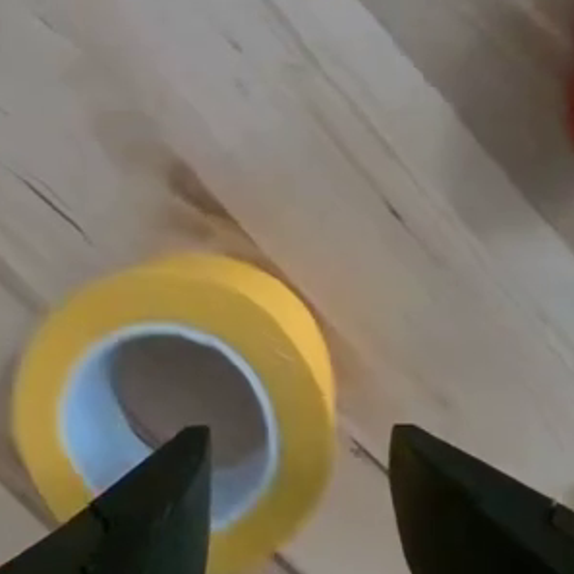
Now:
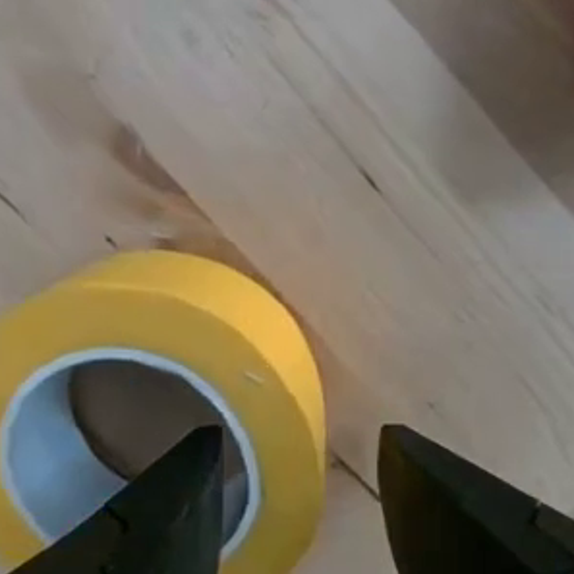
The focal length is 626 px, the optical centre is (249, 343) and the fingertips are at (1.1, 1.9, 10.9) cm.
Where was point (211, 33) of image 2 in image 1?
[258, 84]
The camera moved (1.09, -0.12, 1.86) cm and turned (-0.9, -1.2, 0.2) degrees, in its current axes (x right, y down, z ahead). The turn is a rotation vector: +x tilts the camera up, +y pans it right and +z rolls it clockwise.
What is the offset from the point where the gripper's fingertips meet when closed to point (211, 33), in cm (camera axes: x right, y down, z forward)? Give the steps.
Match in image 1: (258, 84)
Lens distortion: small
Corrected for the turn = (258, 84) rotated by (0.9, 1.2, -0.2) degrees = (270, 72)
Parallax in x = 270 − 211 = 59 px
Pixels from centre = 270 − 249 = 21 px
Depth = (focal length × move right − pixels from centre × move ahead) ÷ parallax = (626 × 1.09 − 21 × 1.86) ÷ 59 = (682.34 − 39.06) ÷ 59 = 643.28 ÷ 59 = 10.9 cm
Right of the camera = (x − centre x) × depth ÷ focal length = (211 − 249) × 10.9 ÷ 626 = -0.7 cm
Down from the camera = (y − centre y) × depth ÷ focal length = (33 − 343) × 10.9 ÷ 626 = -5.4 cm
From the fingertips = (right, down, depth) − fingertips = (-0.7, -5.4, 10.9) − (1.1, 1.9, 10.9) = (-1.8, -7.3, 0.0) cm
Between the fingers? no
